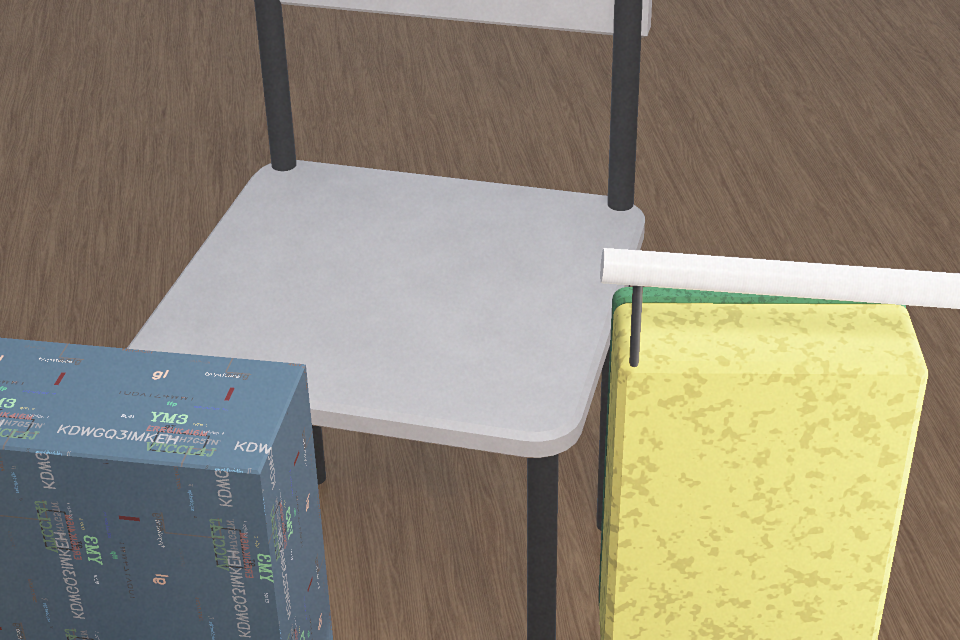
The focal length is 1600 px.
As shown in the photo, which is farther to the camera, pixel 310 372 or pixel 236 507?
pixel 310 372

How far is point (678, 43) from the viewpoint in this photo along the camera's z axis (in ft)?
10.07

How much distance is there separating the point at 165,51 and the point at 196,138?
0.36 meters

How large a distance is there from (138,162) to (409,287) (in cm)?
127.4

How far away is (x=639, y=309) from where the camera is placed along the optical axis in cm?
35.7

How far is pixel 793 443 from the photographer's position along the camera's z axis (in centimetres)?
37.7

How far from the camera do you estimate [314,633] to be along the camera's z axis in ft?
1.75

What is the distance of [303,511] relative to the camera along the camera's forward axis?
0.51 m

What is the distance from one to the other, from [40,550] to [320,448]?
1.53 meters

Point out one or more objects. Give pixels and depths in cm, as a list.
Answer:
- sponge (755, 465): 38.1 cm

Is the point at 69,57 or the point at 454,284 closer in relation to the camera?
the point at 454,284

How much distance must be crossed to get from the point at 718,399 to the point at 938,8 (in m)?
3.00

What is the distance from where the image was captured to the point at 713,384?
0.37 meters

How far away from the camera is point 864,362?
0.36 metres

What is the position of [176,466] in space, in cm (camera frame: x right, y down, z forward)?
(-8.6, 4.2, 45.5)

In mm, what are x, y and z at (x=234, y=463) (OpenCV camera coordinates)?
(-70, 41, 455)

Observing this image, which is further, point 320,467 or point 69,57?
point 69,57

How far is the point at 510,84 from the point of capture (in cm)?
294.2
